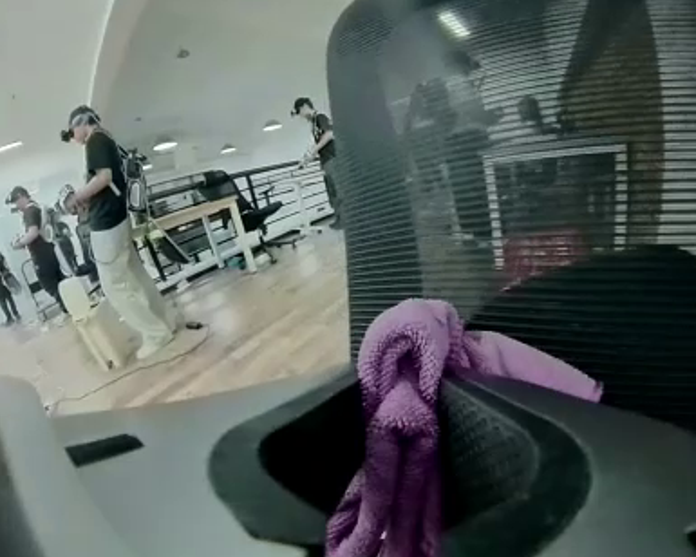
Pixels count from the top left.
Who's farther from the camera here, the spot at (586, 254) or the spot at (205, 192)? spot at (205, 192)
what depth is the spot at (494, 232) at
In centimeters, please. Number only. 12.4
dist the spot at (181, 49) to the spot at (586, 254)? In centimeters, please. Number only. 493.2
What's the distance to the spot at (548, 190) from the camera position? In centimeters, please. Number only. 10.5
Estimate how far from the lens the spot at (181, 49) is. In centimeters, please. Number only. 291.0
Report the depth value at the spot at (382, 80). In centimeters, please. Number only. 16.1
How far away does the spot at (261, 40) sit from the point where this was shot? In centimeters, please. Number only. 330.0
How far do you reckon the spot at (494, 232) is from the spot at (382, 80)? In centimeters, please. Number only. 13.3
